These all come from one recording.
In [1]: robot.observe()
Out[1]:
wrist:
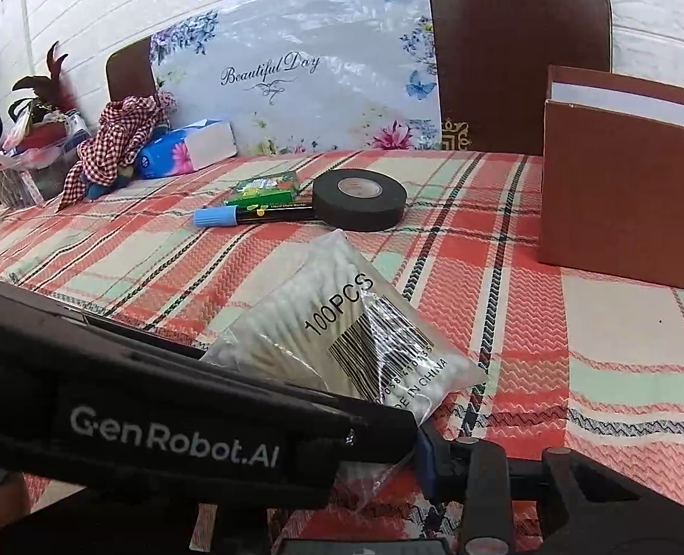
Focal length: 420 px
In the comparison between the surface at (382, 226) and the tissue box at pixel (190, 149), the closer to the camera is the surface at (382, 226).
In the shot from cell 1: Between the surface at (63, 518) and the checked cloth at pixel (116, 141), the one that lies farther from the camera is the checked cloth at pixel (116, 141).
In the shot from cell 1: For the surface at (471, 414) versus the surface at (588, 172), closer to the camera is the surface at (471, 414).
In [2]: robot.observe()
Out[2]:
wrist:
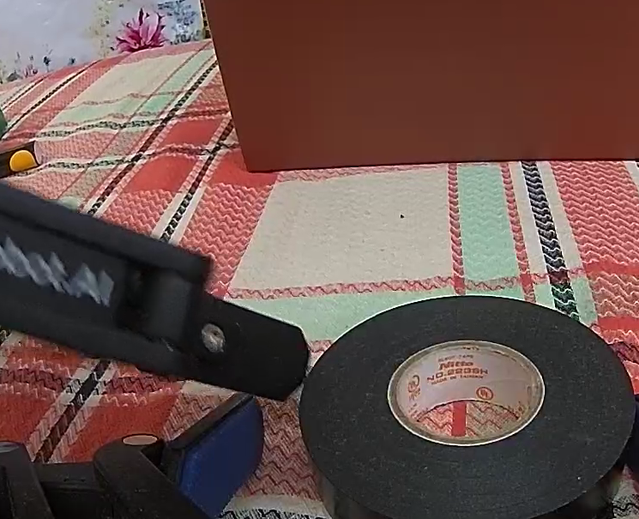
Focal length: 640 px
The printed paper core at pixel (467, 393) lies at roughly 13.4 centimetres from the camera.
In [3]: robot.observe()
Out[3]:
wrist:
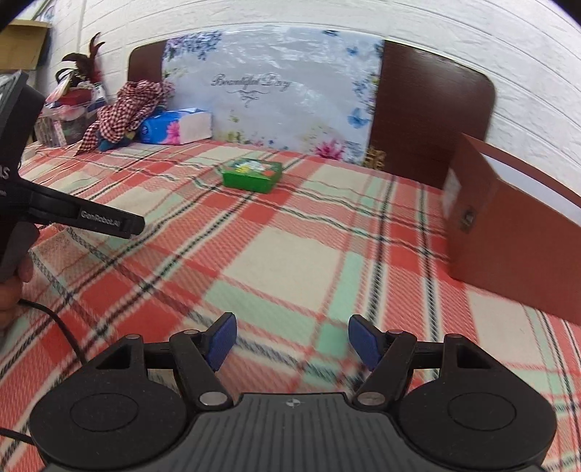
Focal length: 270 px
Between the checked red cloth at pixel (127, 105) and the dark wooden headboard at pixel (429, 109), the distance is 55.5 centimetres.
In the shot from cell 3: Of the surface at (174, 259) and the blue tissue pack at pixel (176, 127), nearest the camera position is the surface at (174, 259).
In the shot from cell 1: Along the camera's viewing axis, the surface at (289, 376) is 11.7 centimetres out.
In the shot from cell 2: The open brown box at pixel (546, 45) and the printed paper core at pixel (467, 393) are 15.1 centimetres apart.
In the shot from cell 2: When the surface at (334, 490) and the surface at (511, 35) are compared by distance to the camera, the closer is the surface at (334, 490).
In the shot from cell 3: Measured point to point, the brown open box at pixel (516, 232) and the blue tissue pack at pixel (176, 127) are 53.0 centimetres apart.
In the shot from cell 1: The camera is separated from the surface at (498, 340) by 19.3 centimetres.
